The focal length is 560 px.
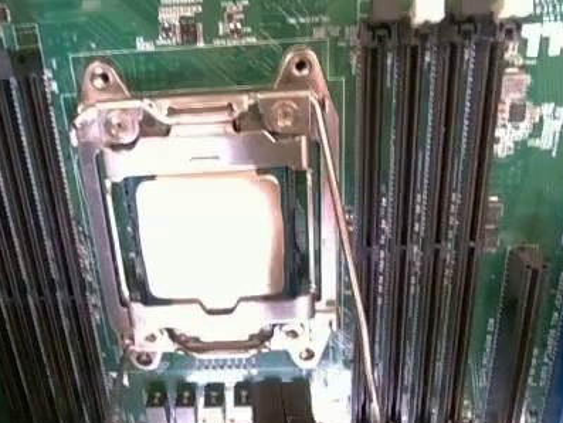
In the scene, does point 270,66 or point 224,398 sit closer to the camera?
point 270,66

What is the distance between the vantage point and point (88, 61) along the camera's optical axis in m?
0.156

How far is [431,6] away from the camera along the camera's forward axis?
136 mm

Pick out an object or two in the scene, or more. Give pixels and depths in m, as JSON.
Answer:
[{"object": "cpu", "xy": [209, 234], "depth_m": 0.167}]

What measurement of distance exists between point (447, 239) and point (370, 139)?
4.0cm

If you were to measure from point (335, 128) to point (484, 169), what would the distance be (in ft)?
0.147

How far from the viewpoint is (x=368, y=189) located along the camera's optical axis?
169 mm

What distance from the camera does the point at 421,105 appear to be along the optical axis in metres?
0.160

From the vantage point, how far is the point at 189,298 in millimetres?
176

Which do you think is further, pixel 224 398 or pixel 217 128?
pixel 224 398

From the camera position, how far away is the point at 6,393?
0.636 feet

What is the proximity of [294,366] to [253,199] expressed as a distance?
0.067 metres

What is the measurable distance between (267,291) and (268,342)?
21 millimetres

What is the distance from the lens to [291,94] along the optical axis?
6.15 inches

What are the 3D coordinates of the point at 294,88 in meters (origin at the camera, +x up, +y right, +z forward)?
(0.034, 0.003, 0.159)

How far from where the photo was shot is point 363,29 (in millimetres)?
147

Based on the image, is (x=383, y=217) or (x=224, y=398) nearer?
(x=383, y=217)

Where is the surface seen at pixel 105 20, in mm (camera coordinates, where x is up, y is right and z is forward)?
(52, -48, 152)
